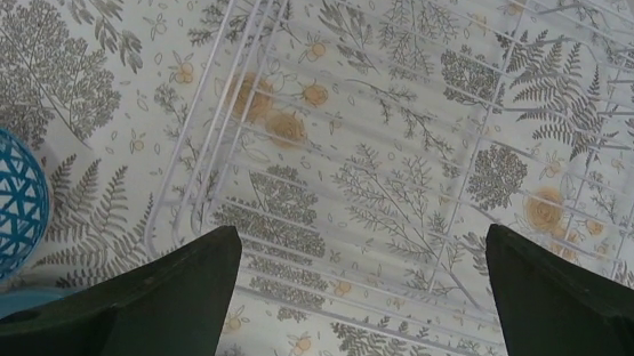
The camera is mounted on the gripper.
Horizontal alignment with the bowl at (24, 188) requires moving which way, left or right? left
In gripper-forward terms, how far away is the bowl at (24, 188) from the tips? 3.6 inches
